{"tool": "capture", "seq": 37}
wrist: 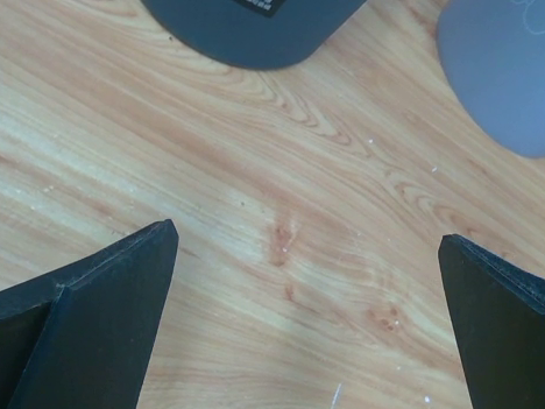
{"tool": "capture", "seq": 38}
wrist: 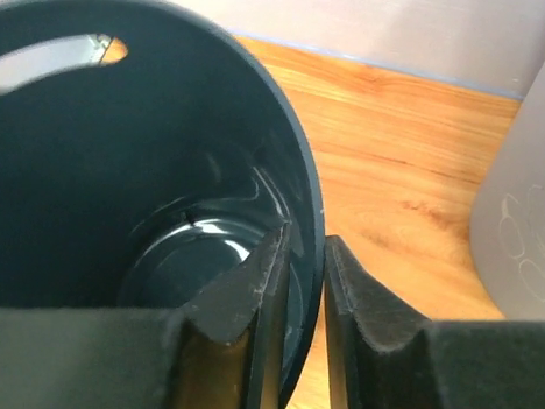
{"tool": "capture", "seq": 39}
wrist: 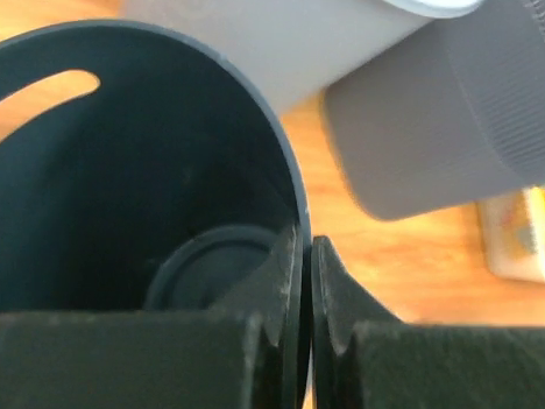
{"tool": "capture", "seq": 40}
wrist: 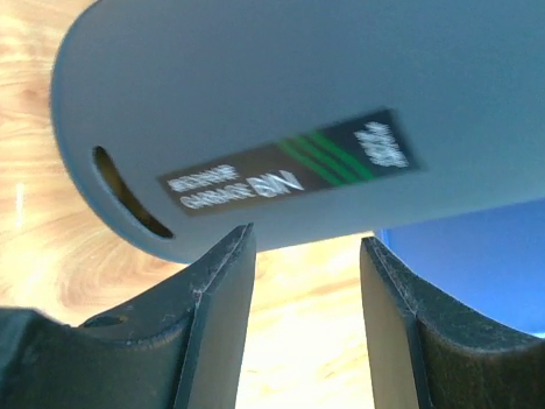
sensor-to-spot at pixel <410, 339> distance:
0.071 m.
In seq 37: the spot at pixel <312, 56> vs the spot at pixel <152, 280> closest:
The spot at pixel <152, 280>.
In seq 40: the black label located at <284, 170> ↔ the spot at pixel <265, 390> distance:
0.197 m.
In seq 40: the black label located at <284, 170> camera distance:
0.186 m.
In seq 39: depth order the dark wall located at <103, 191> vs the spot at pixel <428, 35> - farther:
The spot at pixel <428, 35>.
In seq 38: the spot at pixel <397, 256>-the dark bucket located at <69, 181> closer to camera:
The dark bucket located at <69, 181>.
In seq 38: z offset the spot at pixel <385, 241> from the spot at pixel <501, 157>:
0.099 m.
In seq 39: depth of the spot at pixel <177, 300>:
0.240 m.
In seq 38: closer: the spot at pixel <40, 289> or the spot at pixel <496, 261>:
The spot at pixel <40, 289>.
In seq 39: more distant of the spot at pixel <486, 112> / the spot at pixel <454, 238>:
The spot at pixel <454, 238>.
